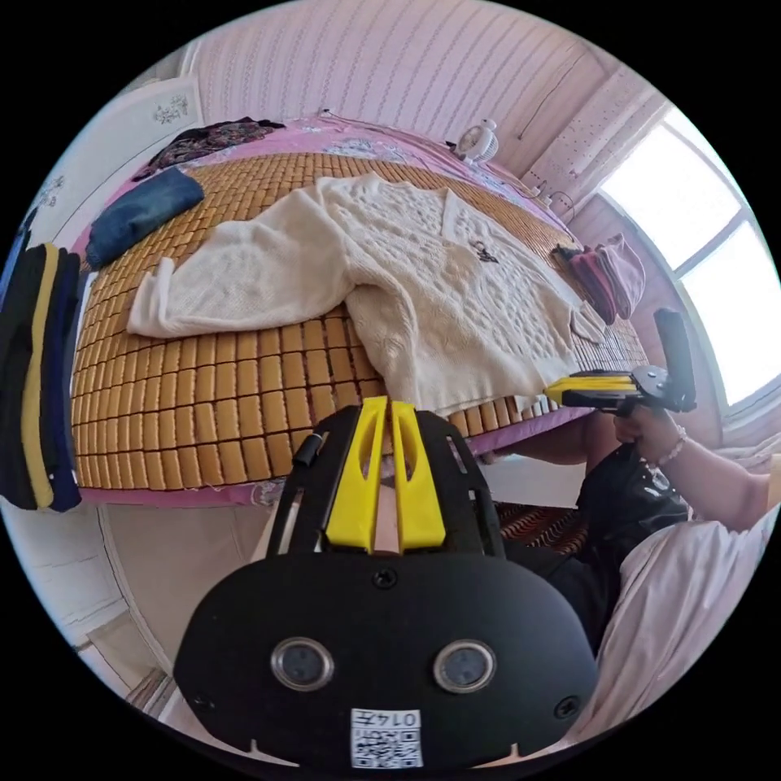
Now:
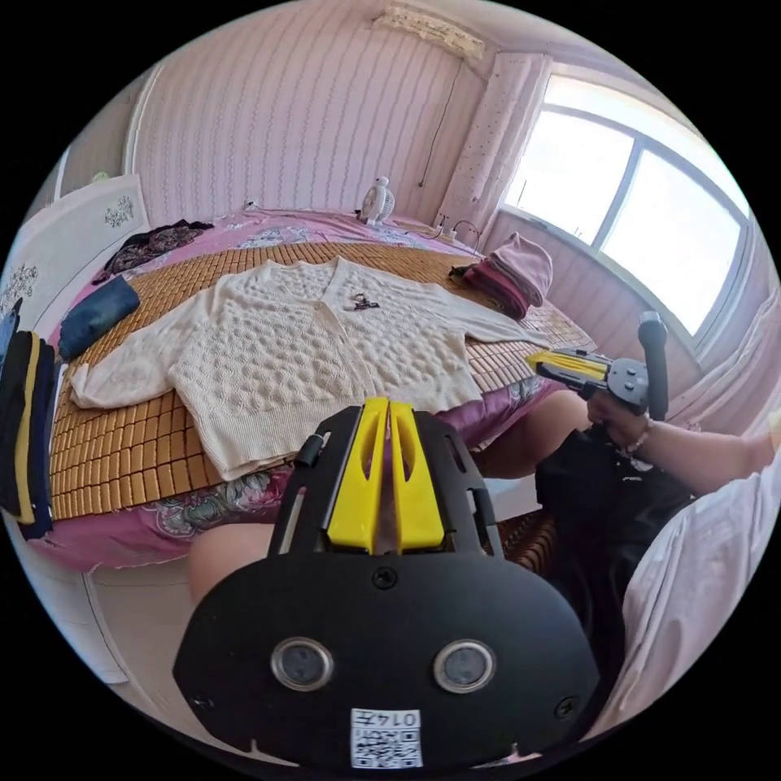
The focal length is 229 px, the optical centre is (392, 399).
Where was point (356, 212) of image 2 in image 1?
[449, 145]
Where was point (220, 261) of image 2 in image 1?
[307, 163]
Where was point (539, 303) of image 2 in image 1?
[626, 317]
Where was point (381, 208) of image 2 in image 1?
[483, 150]
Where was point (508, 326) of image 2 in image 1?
[598, 328]
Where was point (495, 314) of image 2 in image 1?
[588, 310]
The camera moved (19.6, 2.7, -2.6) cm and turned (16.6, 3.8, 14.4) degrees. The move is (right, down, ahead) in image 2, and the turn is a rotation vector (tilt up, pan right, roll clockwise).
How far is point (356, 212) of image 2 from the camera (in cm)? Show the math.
In image 1: (449, 145)
Lens distortion: too large to triangulate
Depth ≈ 155.2 cm
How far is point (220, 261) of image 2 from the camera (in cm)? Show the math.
In image 1: (307, 163)
Lens distortion: too large to triangulate
Depth ≈ 62.3 cm
